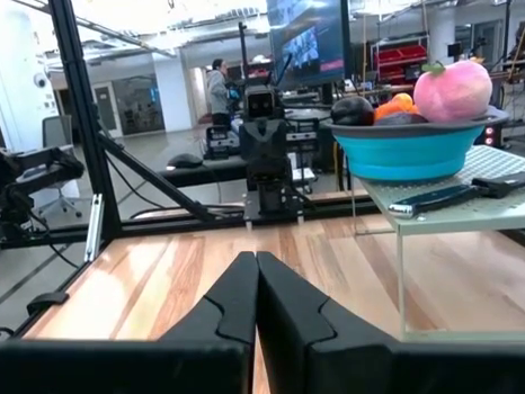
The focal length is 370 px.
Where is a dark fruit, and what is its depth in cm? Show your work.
Pixel: (352, 110)
Opposite edges: (331, 110), (373, 110)
Size in pixels = 373 - 331 = 42 px
Real size ~ 5.4 cm
Depth = focal length * real size / size in pixels = 370 * 5.4 / 42 = 47.6 cm
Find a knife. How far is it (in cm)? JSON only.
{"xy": [495, 187], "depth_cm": 37.5}
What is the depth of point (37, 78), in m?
3.624
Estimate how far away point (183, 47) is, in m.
4.308
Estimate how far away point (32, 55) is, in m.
3.578
